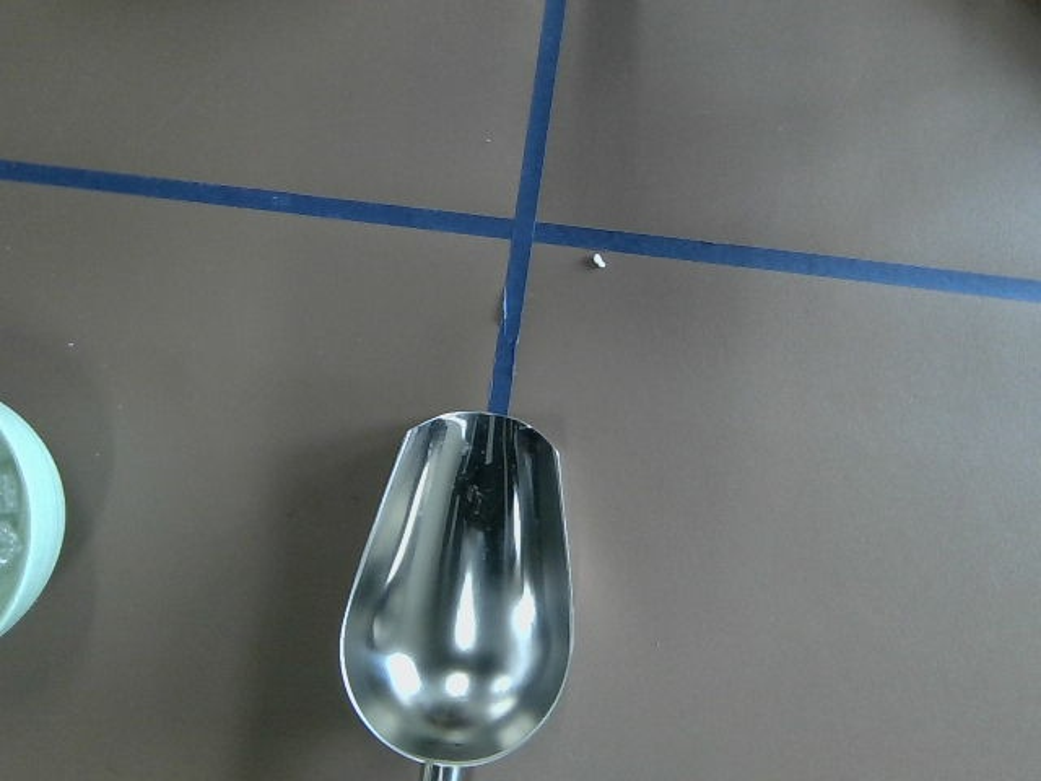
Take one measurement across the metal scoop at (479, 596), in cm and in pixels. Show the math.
True size ≈ 9.6 cm
Endpoints: (350, 596), (570, 596)
Apparent size = 570 - 350 = 220 px
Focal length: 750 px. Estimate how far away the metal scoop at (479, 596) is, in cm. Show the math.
Distance from the camera = focal length × true size / apparent size = 750 × 9.6 / 220 = 32.7 cm
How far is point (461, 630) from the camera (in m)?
0.33
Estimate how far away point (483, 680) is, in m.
0.33
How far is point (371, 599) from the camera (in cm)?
32.7
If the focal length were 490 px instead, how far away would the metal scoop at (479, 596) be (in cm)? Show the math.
Distance from the camera = focal length × true size / apparent size = 490 × 9.6 / 220 = 21.4 cm
